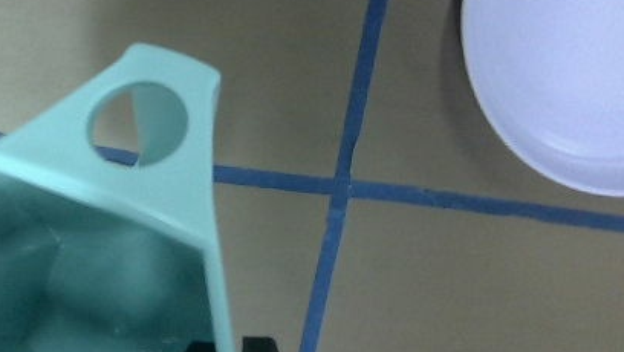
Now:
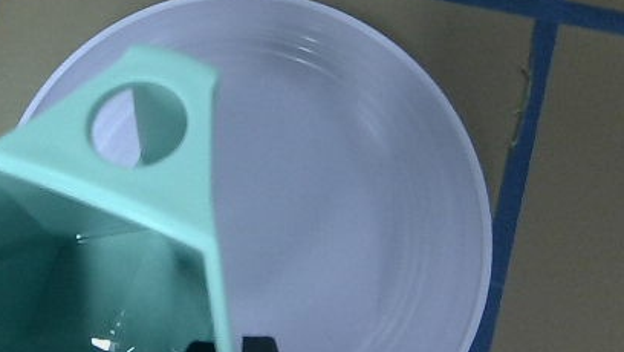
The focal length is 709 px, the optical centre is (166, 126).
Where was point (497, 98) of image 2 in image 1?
out of view
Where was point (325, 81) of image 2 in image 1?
out of view
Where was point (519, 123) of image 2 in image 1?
out of view
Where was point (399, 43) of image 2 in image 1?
out of view
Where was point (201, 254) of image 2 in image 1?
moved
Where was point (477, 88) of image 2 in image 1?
out of view
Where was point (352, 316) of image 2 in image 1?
out of view
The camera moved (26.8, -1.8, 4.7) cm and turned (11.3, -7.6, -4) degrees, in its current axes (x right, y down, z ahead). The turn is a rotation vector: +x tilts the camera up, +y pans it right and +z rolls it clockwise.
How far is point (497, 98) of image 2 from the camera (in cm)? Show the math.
In image 1: out of view, so can't triangulate
Estimated depth ≈ 29.9 cm
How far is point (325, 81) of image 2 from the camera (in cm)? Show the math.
In image 1: out of view, so can't triangulate
Estimated depth ≈ 29.8 cm
